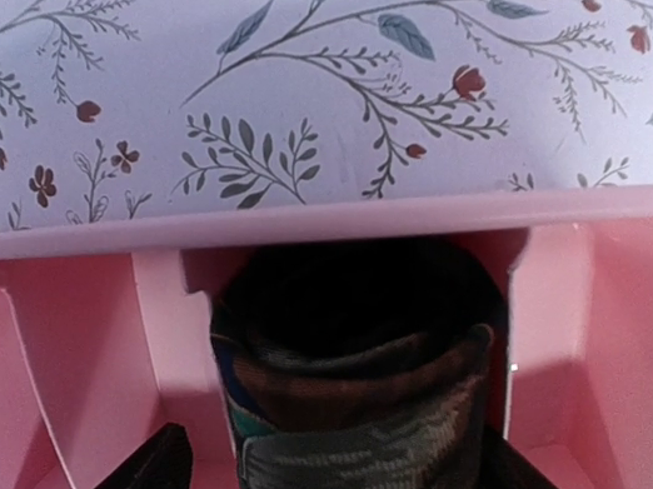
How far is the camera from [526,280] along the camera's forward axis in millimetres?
144

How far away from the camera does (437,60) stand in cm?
13.2

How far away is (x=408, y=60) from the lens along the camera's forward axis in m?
0.133

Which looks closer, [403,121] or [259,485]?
[259,485]

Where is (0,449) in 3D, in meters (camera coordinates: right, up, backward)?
(-0.132, -0.085, -0.125)

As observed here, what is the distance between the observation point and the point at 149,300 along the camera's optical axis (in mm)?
160

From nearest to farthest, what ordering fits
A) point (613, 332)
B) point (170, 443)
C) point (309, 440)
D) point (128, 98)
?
1. point (309, 440)
2. point (170, 443)
3. point (613, 332)
4. point (128, 98)

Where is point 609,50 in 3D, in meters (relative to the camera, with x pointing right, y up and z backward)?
(0.106, 0.071, -0.124)

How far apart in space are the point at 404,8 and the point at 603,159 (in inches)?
3.57

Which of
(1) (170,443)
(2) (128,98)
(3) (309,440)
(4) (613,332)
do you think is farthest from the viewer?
(2) (128,98)

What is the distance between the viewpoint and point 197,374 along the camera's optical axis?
165mm

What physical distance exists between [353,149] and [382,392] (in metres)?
0.095

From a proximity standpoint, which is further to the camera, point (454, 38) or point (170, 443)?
point (454, 38)

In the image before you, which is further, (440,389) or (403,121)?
(403,121)

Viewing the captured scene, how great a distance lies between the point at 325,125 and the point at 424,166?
0.119 ft

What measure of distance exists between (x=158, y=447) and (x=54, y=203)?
0.126 meters

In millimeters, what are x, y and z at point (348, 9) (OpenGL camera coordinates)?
(8, 80, -131)

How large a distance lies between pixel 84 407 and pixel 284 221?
0.345 ft

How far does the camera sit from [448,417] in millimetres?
63

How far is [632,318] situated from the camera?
0.362 ft

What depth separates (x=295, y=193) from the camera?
146mm

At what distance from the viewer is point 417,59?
0.133 meters

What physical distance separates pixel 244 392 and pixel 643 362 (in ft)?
0.384
